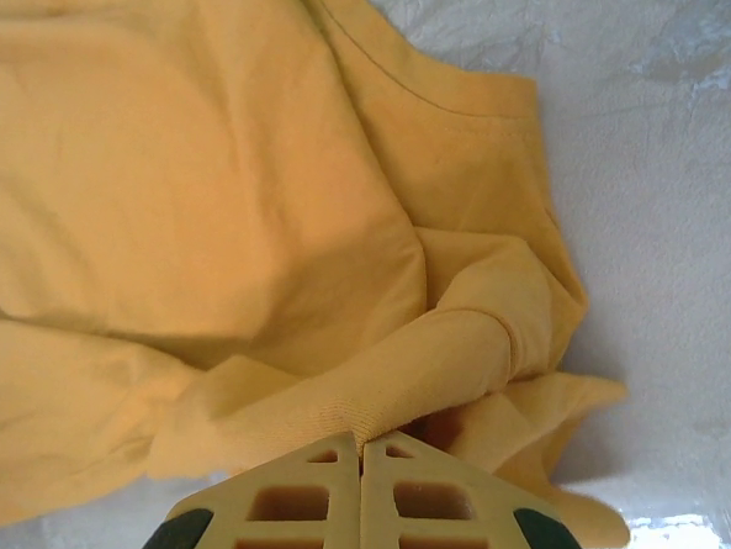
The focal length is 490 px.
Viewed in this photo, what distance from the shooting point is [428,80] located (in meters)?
0.203

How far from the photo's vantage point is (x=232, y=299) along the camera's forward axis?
9.68 inches

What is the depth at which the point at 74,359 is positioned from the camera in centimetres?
29.0

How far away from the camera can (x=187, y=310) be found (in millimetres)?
262

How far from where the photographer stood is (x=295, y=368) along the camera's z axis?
0.750ft

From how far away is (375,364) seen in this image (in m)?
0.112

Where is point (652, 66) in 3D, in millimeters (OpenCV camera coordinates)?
(100, -72, 168)

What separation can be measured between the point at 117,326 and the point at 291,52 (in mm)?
185

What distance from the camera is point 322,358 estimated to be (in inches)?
8.83

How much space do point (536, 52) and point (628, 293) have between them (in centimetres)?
9.6

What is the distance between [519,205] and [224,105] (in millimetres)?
154

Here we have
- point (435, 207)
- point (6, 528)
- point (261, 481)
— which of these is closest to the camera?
point (261, 481)

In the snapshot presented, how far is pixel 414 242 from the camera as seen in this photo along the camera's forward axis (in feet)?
0.663

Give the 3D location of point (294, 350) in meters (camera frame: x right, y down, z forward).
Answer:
(-0.034, 0.037, 0.232)

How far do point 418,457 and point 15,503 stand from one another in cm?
36.0

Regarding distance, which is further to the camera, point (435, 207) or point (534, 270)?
point (435, 207)

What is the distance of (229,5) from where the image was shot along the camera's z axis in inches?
9.25

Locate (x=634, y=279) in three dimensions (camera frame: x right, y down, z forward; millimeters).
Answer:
(96, 2, 173)

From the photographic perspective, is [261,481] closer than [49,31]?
Yes

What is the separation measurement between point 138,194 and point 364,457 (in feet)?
0.824

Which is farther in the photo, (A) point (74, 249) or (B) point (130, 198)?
(A) point (74, 249)

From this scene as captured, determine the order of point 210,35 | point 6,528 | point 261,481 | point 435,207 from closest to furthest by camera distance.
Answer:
point 261,481
point 435,207
point 210,35
point 6,528
